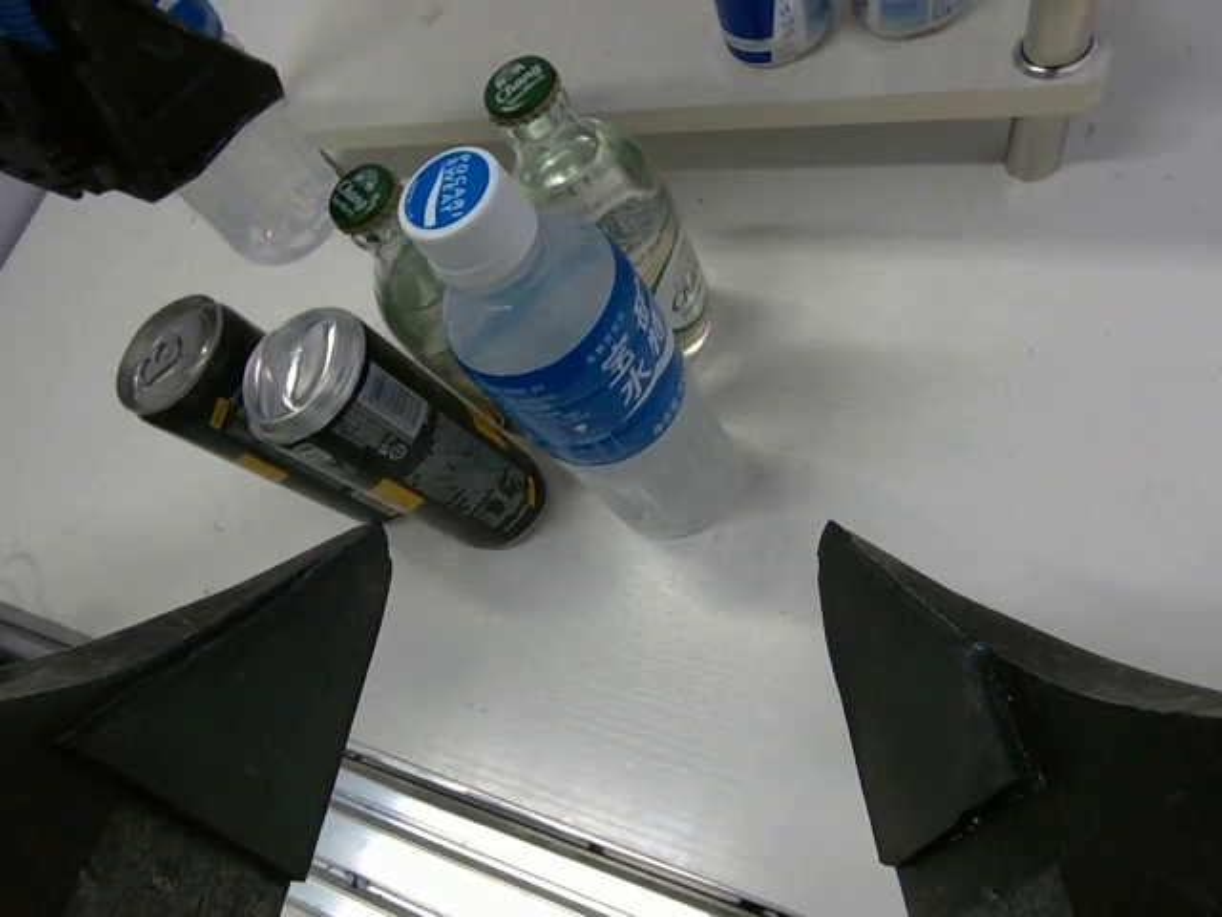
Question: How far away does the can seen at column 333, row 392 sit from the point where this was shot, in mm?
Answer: 259 mm

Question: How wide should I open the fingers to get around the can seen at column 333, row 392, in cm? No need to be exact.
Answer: 5 cm

